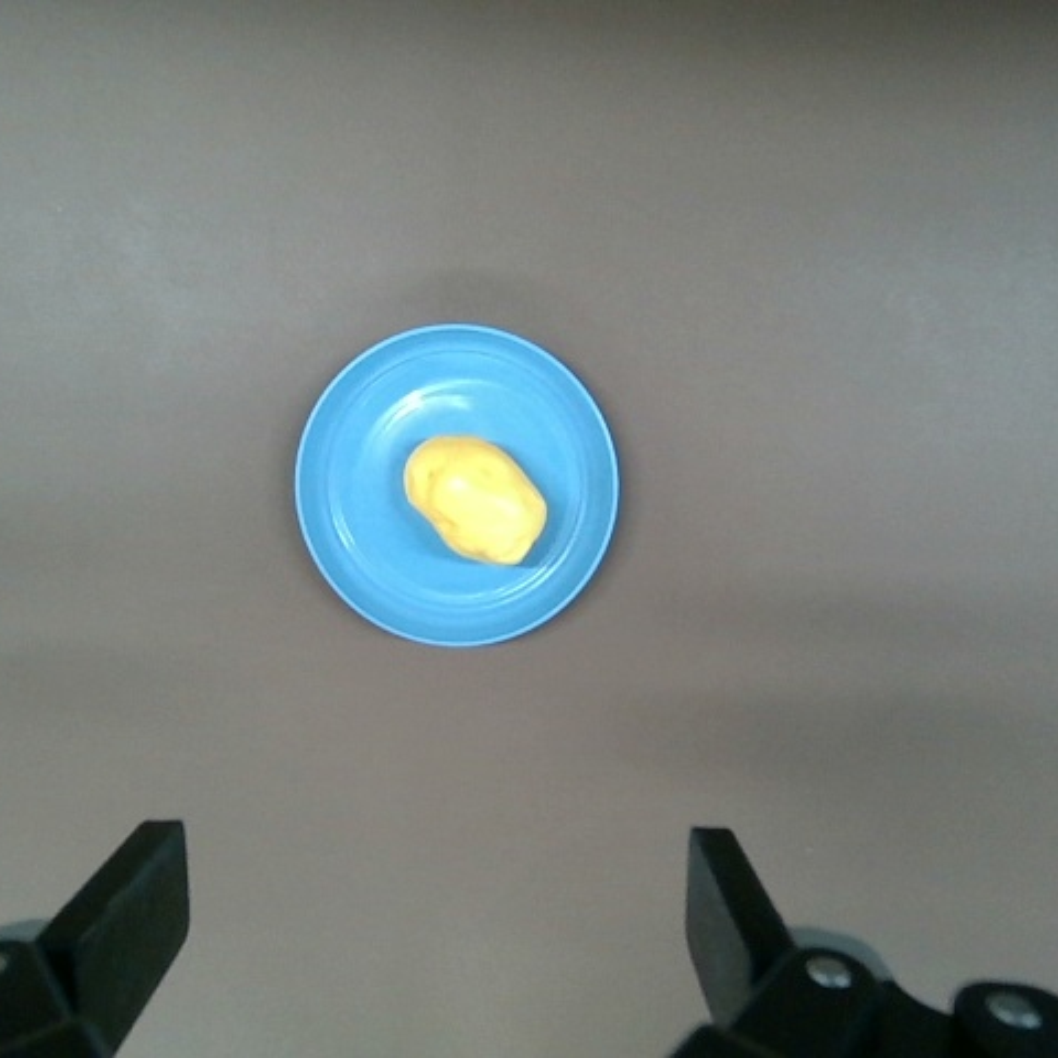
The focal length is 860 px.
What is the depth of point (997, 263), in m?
0.518
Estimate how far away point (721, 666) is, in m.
0.556
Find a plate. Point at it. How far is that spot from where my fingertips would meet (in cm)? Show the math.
Where the fingertips would meet: at (445, 843), depth ≈ 16.4 cm
Plate: at (474, 380), depth ≈ 52.7 cm
Forward = object depth − fingertip depth = 52.7 − 16.4 = 36.3 cm
Right of the fingertips ≈ -0.6 cm
Down from the fingertips ≈ -15.4 cm
Straight-line distance = √(forward² + right² + down²) = √(36.3² + (-0.6)² + (-15.4)²) = 39.4 cm
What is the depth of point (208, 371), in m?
0.540
